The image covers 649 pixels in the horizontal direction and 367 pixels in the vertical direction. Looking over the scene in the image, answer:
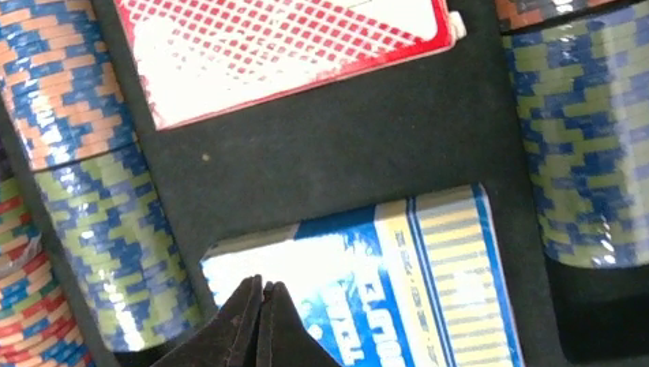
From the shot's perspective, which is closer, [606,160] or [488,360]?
[606,160]

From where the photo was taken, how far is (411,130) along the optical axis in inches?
7.00

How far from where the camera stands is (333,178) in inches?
7.29

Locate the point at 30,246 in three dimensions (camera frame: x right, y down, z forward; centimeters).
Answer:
(-10.5, 2.2, 20.3)

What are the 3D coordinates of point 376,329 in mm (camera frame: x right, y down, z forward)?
(16, 46, 187)

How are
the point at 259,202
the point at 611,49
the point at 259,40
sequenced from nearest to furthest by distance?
the point at 611,49 < the point at 259,40 < the point at 259,202

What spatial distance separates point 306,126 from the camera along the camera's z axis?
182mm

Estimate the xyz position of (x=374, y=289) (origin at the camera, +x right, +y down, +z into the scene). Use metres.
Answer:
(0.015, 0.033, 0.184)

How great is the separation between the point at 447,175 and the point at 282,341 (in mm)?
97

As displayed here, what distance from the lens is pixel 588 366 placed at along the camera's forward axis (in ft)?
0.620

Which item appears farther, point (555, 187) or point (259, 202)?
point (259, 202)

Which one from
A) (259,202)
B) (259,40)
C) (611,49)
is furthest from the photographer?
(259,202)

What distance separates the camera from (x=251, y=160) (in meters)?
0.188

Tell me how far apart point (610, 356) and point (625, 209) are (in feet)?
0.190

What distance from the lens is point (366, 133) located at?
18.0 centimetres

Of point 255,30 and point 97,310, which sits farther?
point 97,310

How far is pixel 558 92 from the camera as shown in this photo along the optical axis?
0.513 feet

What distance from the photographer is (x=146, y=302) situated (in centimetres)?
19.2

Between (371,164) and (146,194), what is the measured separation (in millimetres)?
74

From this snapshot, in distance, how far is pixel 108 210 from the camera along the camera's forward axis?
0.185 metres

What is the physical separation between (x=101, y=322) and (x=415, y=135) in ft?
0.397

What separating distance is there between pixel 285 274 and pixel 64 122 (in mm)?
83

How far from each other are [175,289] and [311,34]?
96 mm
